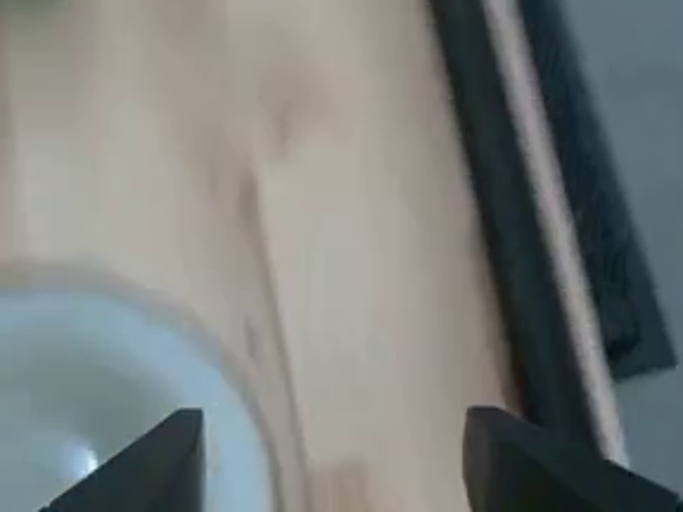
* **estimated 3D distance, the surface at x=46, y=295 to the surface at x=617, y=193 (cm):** 68
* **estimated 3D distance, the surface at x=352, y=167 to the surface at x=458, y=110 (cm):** 6
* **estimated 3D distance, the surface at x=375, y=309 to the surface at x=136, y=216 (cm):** 10
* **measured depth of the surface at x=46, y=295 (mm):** 149
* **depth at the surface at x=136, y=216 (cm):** 28
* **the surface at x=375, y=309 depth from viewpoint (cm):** 31
